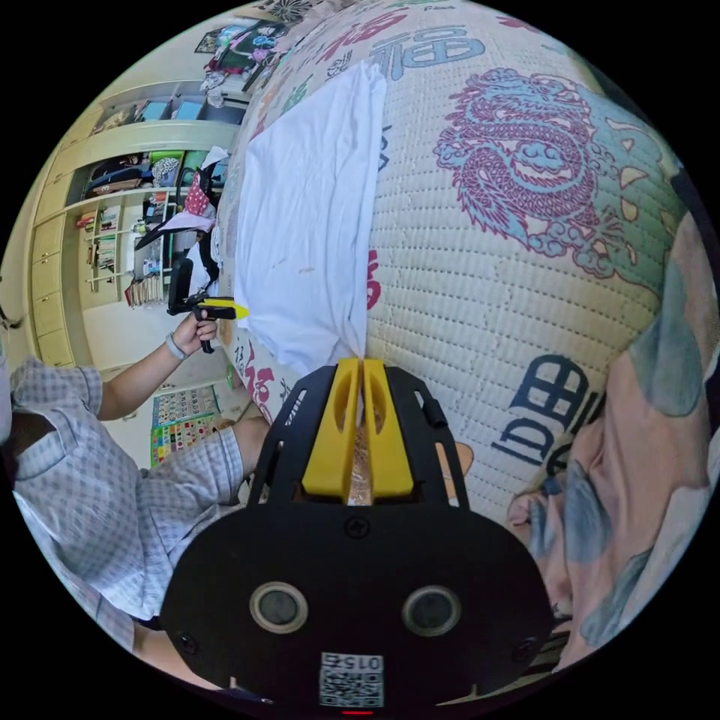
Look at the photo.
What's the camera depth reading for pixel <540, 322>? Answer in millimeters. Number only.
69
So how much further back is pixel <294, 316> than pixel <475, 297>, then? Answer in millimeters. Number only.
120
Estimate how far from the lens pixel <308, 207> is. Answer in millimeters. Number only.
159
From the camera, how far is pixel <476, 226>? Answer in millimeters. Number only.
77
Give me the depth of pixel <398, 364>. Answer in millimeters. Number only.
128
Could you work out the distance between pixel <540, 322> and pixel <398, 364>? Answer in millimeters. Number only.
82
